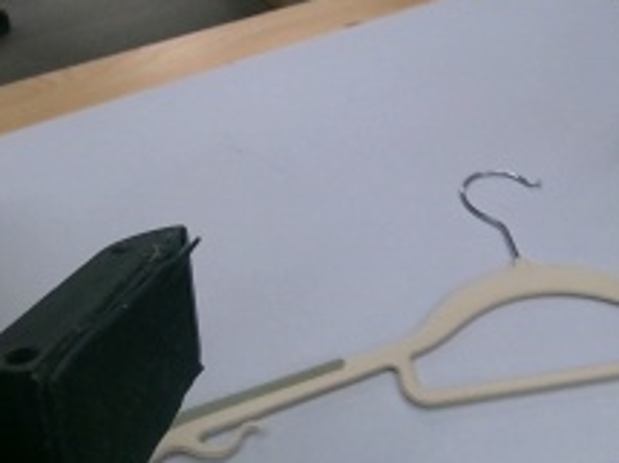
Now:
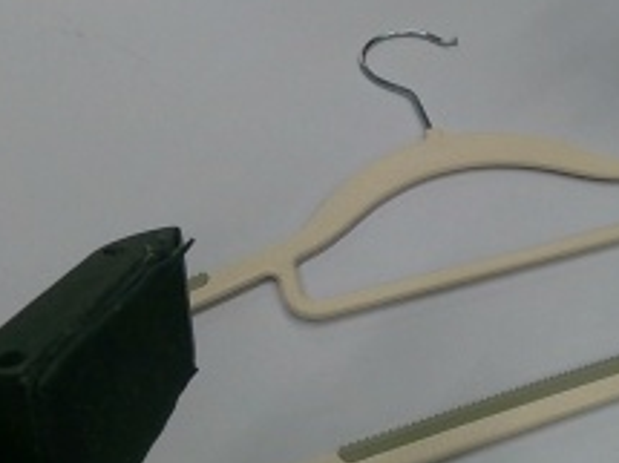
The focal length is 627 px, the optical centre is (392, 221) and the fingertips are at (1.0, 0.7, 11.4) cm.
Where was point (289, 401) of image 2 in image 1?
out of view
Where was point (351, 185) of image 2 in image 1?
[454, 299]
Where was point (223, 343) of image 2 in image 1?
[352, 418]
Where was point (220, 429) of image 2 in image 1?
out of view
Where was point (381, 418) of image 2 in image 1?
out of view
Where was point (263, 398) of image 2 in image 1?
out of view
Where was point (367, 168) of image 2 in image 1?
[467, 286]
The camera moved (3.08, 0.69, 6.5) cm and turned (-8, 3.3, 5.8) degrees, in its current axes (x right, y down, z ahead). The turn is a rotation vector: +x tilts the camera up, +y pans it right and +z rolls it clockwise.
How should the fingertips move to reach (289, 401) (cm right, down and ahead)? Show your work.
Same point in image 1: out of view, so can't triangulate
Estimated depth: about 19.1 cm
Right of the camera = (x - centre x) * depth / focal length = (289 - 392) * 19.1 / 627 = -3.1 cm
Down from the camera = (y - centre y) * depth / focal length = (401 - 221) * 19.1 / 627 = 5.5 cm
From the fingertips = (right, down, depth) - fingertips = (-3.1, 5.5, 19.1) - (1.0, 0.7, 11.4) = (-4.1, 4.8, 7.7) cm
Between the fingers? no
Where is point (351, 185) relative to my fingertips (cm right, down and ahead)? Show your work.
Same point in image 1: (454, 299)
Lens distortion: small
Without the rotation = (454, 299) rotated by (8, -3.3, -5.8) degrees = (420, 206)
Shift in x = 420 - 351 = 69 px
Pixels from centre = 420 - 392 = 28 px
Depth = (focal length * move right - pixels from centre * move ahead) / shift = (627 * 3.08 - 28 * 6.5) / 69 = (1931.16 - 182) / 69 = 1749.16 / 69 = 25.4 cm
Right of the camera = (x - centre x) * depth / focal length = (351 - 392) * 25.4 / 627 = -1.7 cm
Down from the camera = (y - centre y) * depth / focal length = (185 - 221) * 25.4 / 627 = -1.5 cm
From the fingertips = (right, down, depth) - fingertips = (-1.7, -1.5, 25.4) - (1.0, 0.7, 11.4) = (-2.7, -2.2, 14.0) cm
Between the fingers? no
